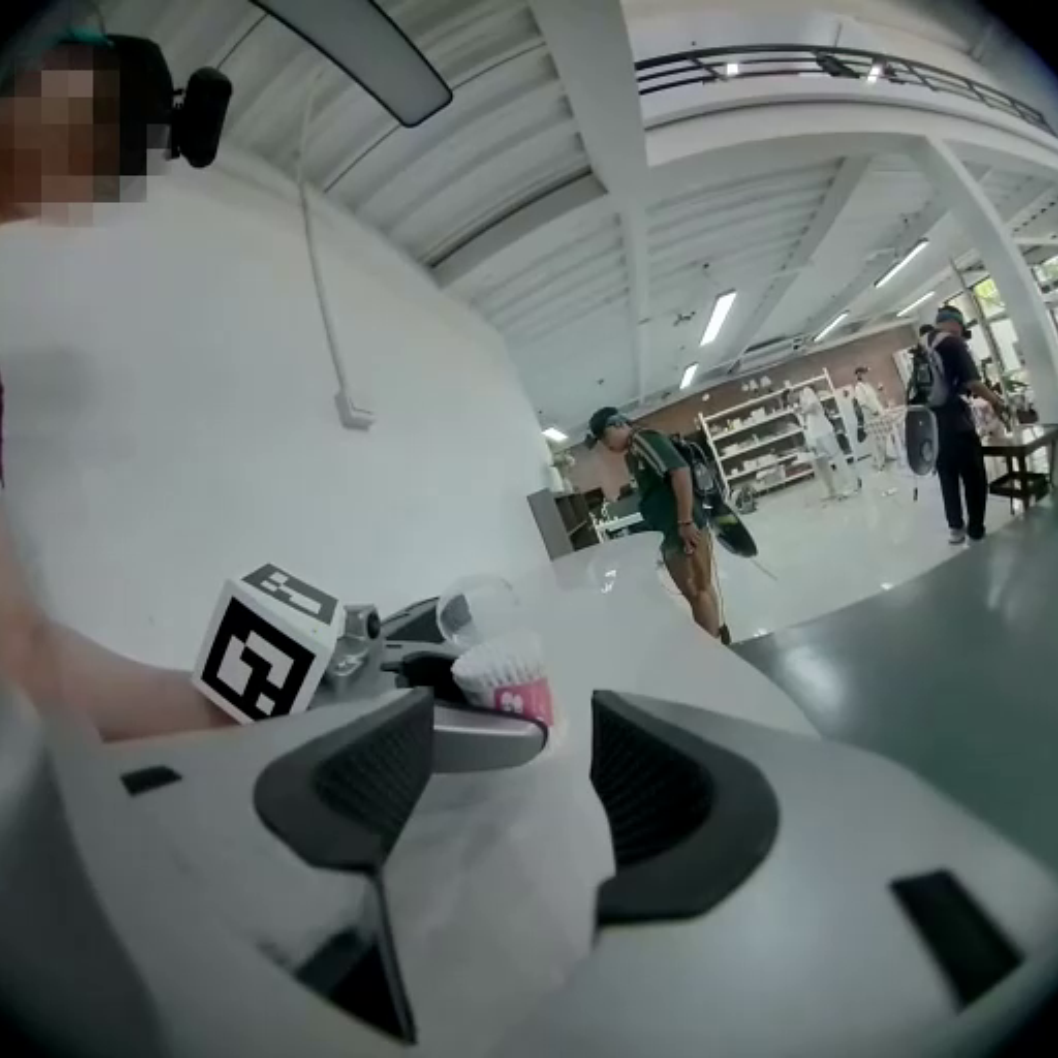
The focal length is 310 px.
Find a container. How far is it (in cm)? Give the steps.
Position in the image: (509, 678)
Edges: (463, 692), (546, 674)
Size in the image = sqrt((546 - 463)**2 + (692 - 674)**2) = 85 px
Physical size ~ 4.9 cm
Distance from the camera = focal length * physical size / size in the image = 310 * 4.9 / 85 = 17.9 cm
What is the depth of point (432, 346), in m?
1.26
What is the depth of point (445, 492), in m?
0.99
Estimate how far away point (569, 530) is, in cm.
167.5
